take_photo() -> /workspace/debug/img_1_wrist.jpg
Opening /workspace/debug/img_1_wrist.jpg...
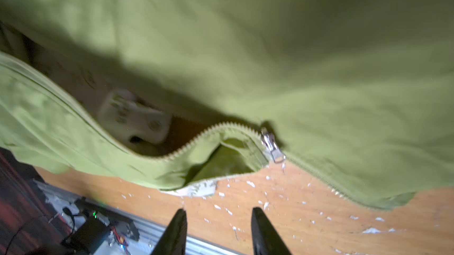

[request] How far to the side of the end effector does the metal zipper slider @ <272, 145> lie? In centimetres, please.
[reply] right: 5.0 centimetres
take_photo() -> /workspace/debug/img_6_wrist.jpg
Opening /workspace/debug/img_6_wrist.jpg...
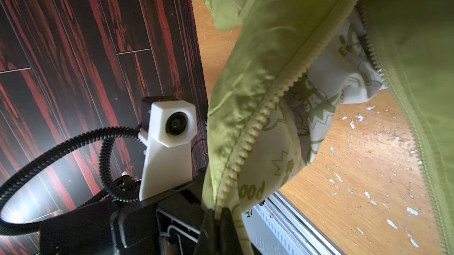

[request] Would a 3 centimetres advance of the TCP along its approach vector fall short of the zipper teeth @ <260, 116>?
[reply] no
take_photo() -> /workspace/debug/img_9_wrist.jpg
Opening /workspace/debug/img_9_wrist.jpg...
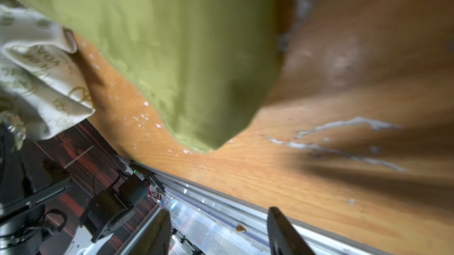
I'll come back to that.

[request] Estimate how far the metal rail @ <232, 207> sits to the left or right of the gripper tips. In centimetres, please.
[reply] right: 2.0 centimetres
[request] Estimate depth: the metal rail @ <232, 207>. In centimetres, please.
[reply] roughly 20.7 centimetres
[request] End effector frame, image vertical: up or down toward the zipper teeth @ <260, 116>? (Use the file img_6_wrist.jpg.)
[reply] up
